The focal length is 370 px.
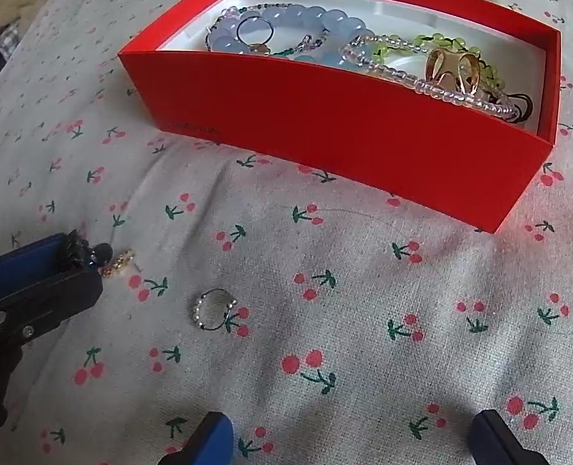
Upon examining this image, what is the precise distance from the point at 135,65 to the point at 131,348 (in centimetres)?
12.3

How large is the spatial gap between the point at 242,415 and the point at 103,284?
0.085 m

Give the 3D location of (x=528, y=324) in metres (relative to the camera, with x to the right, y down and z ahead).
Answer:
(0.083, 0.029, 0.104)

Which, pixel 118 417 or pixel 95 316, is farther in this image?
pixel 95 316

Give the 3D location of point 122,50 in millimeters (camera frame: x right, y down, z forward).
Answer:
(-78, -88, 145)

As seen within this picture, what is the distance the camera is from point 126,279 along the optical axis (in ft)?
0.478

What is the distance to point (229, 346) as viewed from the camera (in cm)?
12.3

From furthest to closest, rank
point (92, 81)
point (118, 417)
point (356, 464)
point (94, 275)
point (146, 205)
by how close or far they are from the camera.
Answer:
1. point (92, 81)
2. point (146, 205)
3. point (94, 275)
4. point (118, 417)
5. point (356, 464)

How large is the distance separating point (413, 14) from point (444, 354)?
156mm

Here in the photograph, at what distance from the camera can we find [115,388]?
121mm

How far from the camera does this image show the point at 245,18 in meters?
0.170

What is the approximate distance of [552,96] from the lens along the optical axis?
94 millimetres

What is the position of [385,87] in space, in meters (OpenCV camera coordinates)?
(0.027, -0.045, 0.102)

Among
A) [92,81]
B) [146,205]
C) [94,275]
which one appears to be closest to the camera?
[94,275]

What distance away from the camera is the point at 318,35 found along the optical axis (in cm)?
15.5

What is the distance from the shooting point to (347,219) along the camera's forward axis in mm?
139

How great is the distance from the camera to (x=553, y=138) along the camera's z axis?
0.084 metres

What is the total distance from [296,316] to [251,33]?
0.458 feet

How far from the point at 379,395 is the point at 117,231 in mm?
131

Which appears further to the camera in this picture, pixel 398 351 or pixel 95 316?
pixel 95 316

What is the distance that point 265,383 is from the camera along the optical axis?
4.50 inches

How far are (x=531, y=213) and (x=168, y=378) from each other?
15.9 centimetres

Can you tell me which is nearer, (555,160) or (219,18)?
(555,160)
